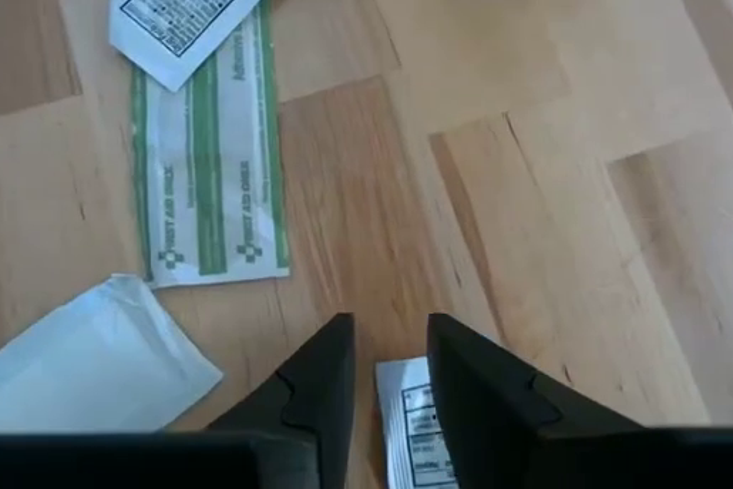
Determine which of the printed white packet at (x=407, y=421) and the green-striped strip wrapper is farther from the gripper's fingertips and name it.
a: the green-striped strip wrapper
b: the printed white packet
a
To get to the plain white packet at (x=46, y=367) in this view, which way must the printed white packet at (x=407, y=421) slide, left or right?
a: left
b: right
a
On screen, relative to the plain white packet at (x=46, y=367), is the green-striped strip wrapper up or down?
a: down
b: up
b
